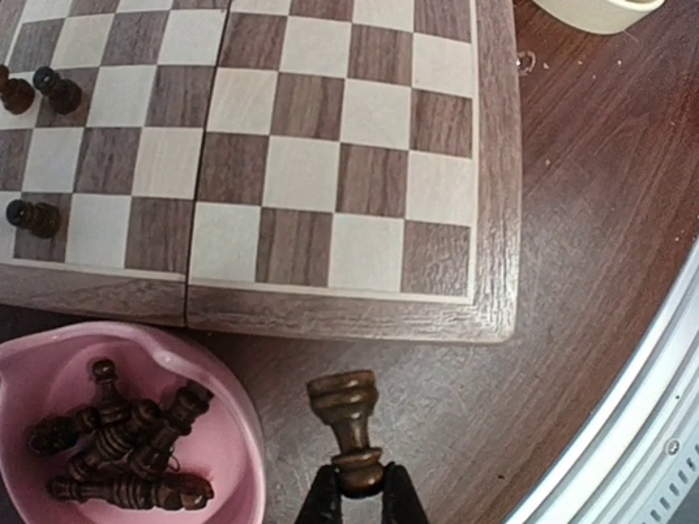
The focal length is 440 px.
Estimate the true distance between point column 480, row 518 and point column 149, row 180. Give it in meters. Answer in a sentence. The direct distance between point column 480, row 518 and point column 149, row 180 works out to 0.235 m.
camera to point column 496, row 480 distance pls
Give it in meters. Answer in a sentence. Relative to the camera, point column 496, row 480 sits at a depth of 0.207 m.
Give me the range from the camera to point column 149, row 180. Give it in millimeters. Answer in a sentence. The estimated depth of point column 149, row 180 from the camera is 170 mm.
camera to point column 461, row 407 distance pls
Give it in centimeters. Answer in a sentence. Relative to the camera, point column 461, row 407 sits at a depth of 20.6 cm.
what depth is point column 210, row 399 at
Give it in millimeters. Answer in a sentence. The camera is separated from point column 210, row 399 by 174 mm.
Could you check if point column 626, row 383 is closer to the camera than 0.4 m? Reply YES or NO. YES
